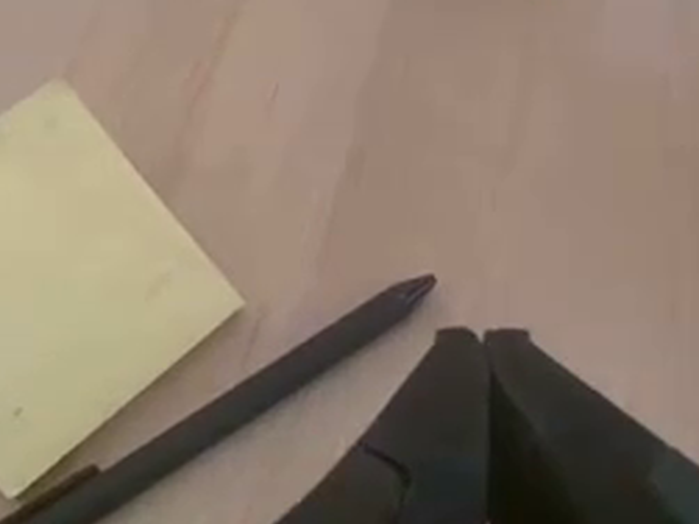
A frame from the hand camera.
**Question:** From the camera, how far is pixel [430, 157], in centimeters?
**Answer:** roughly 28.1 centimeters

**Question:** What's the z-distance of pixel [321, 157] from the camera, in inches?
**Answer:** roughly 11.0 inches

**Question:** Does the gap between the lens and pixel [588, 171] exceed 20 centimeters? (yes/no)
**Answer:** yes

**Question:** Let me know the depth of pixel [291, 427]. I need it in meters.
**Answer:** roughly 0.244 meters

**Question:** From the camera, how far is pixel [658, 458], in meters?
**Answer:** roughly 0.073 meters

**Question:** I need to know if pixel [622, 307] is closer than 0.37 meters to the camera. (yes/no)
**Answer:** yes

